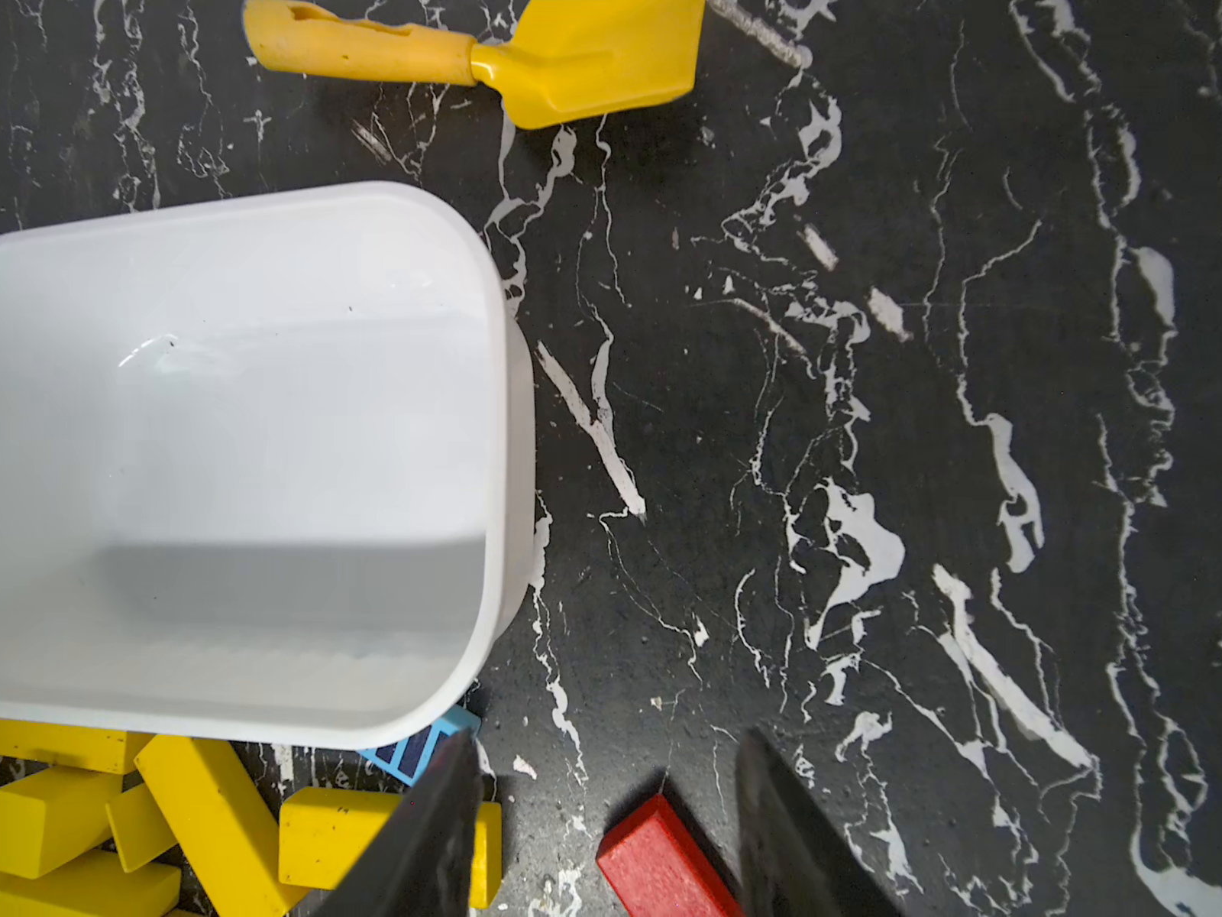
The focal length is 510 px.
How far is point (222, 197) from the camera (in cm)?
25.7
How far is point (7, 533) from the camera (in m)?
0.216
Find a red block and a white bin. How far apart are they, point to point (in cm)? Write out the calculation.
Red block: pixel (657, 866), depth: about 18.0 cm
White bin: pixel (501, 396), depth: about 15.0 cm
Difference across the image: about 15.8 cm
Depth difference = 18.0 - 15.0 = 3.0 cm
Distance = sqrt(difference across the image^2 + depth difference^2) = sqrt(15.8^2 + 3.0^2) = 16.1 cm
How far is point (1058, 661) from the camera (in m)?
0.175
